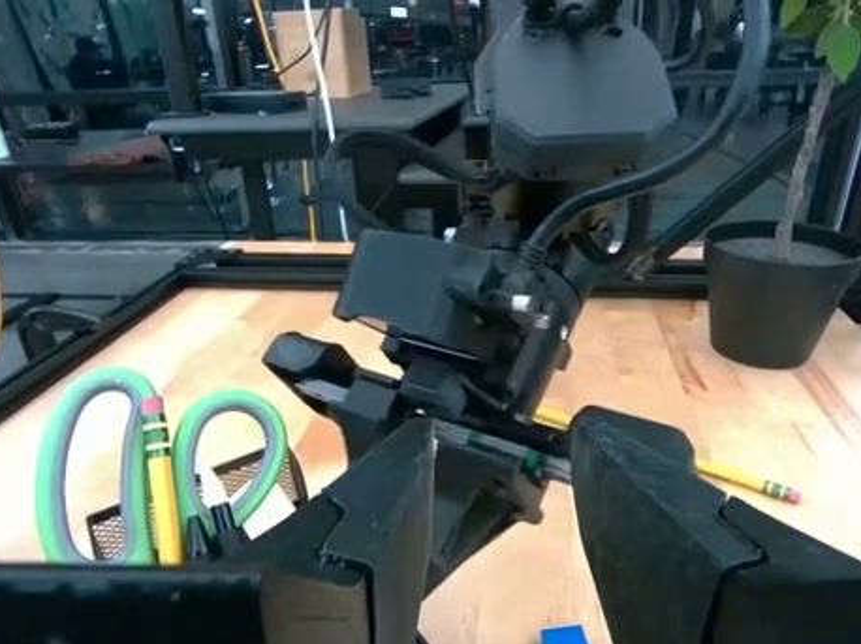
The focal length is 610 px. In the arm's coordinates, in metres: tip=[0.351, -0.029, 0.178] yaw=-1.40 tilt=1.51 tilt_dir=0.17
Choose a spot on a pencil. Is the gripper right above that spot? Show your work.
Pencil: pixel (156, 472)
Spot straight below the gripper: below the image
Gap right in the image ≈ -0.105 m
Gap up in the image ≈ 0.071 m
Image right, in the arm's axes = (cos(yaw), sin(yaw)) = (cos(-1.40), sin(-1.40)) = (0.170, -0.985)
Image up, in the arm's axes = (-sin(yaw), cos(yaw)) = (0.985, 0.170)
Move = gap right · image right + gap up · image up = -0.105 · (0.170, -0.985) + 0.071 · (0.985, 0.170) = (0.052, 0.115) m
New position = tip + move = (0.351, -0.029) + (0.052, 0.115) = (0.403, 0.086) m
Distance to move = √(0.052² + 0.115²) = 0.126 m
Lined up (within 0.02 m)? 0.126 ≥ 0.02, so no
